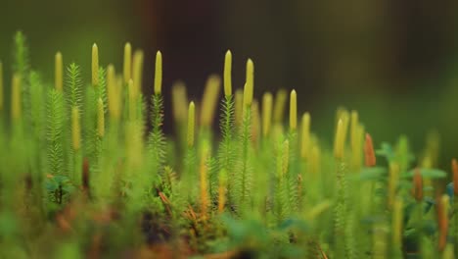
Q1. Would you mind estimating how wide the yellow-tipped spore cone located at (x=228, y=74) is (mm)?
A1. 4 millimeters.

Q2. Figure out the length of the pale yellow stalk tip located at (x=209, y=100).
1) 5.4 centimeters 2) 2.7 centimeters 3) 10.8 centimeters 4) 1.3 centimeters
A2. 2

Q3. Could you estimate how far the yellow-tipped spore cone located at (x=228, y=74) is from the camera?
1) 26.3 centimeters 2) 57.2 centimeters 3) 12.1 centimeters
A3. 2

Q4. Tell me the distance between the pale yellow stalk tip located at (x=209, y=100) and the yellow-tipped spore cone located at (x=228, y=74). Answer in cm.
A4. 1.7 centimeters.

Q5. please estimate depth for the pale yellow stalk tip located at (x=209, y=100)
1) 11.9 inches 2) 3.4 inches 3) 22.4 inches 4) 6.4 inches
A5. 3

